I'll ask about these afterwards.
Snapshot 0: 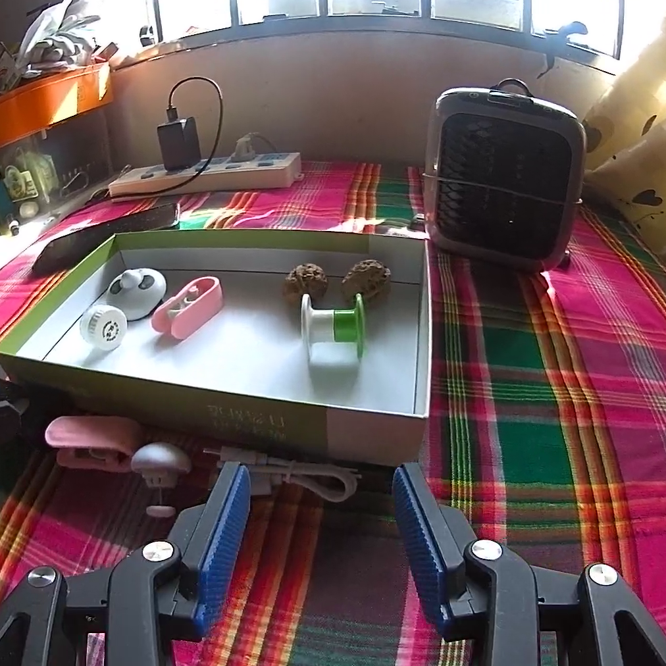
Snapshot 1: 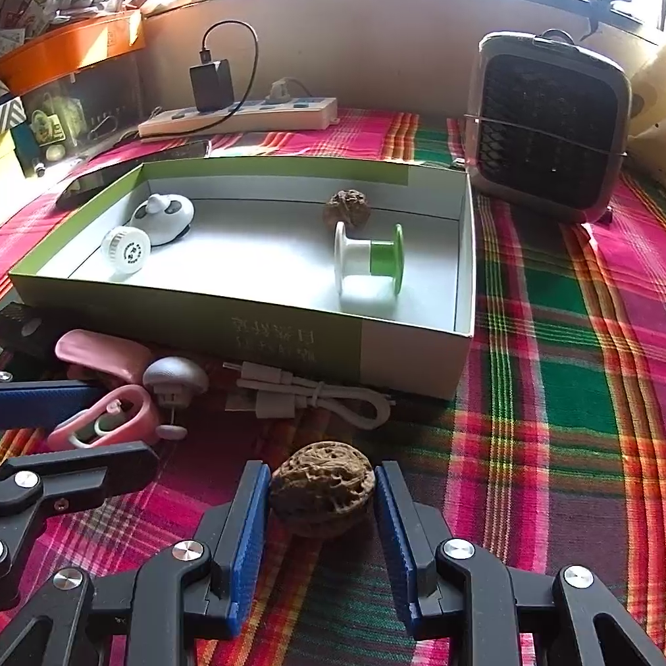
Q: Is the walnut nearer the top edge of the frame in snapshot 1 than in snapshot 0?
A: no
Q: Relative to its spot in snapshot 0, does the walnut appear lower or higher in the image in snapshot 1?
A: lower
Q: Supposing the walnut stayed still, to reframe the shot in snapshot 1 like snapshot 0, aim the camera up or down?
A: down
